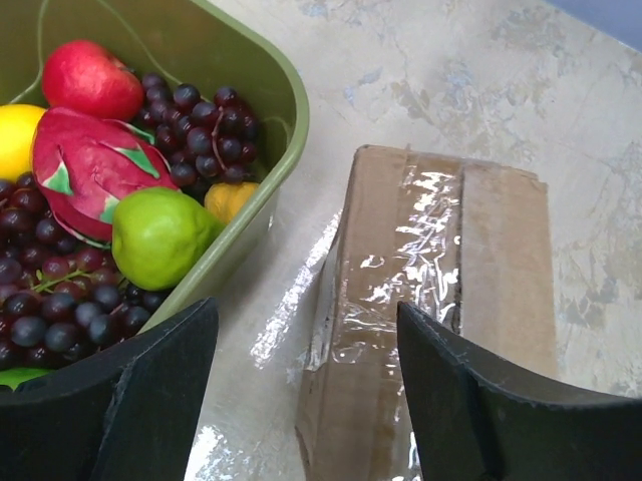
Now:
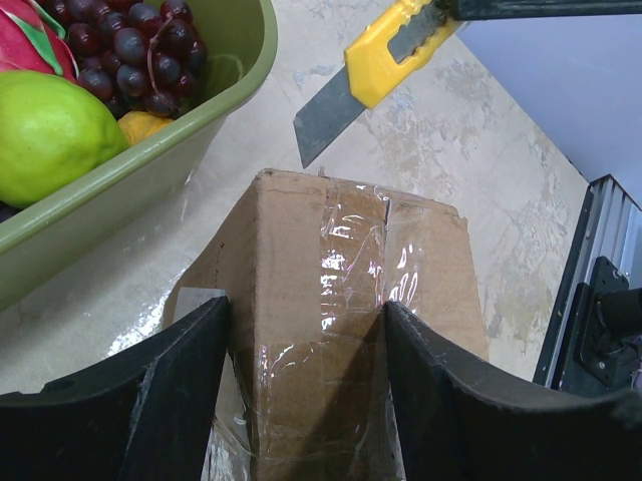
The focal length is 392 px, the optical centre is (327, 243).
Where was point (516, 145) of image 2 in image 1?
[604, 81]
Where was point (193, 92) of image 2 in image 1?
[256, 156]
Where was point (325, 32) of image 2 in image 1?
[365, 38]
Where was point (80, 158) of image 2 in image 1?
[184, 248]
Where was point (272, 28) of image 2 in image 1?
[301, 95]
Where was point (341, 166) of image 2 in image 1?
hidden
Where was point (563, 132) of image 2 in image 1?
out of view
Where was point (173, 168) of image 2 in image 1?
[253, 230]
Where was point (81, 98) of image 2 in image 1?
[174, 202]
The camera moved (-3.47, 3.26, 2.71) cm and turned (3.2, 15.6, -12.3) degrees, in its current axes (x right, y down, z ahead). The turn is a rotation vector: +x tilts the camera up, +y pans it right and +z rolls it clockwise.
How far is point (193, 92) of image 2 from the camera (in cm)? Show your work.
Same point in image 1: (256, 156)
Lens distortion: small
Corrected for the turn = (256, 156) rotated by (-3.2, -15.6, 12.3) degrees = (160, 146)
Parallax in y = 146 - 92 = 54 px
Pixels from centre = 146 - 243 = -97 px
Depth = (focal length · move down - pixels from centre · move ahead) / parallax = (392 · 3.26 - (-97) · 2.71) / 54 = (1277.92 - (-262.87)) / 54 = 1540.79 / 54 = 28.5 cm
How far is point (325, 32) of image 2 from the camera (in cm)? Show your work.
Same point in image 1: (365, 38)
Lens distortion: small
Corrected for the turn = (365, 38) rotated by (-3.2, -15.6, 12.3) degrees = (298, 67)
Parallax in y = 67 - 32 = 35 px
Pixels from centre = 67 - 243 = -176 px
Depth = (focal length · move down - pixels from centre · move ahead) / parallax = (392 · 3.26 - (-176) · 2.71) / 35 = (1277.92 - (-476.96)) / 35 = 1754.88 / 35 = 50.1 cm
